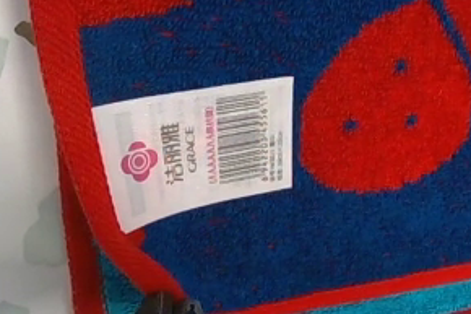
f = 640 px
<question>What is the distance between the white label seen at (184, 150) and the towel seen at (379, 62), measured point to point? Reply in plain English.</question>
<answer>Straight-line distance, the white label seen at (184, 150) to the towel seen at (379, 62): 6 centimetres.</answer>
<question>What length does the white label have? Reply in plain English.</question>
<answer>The object referred to as the white label is roughly 5 centimetres long.</answer>
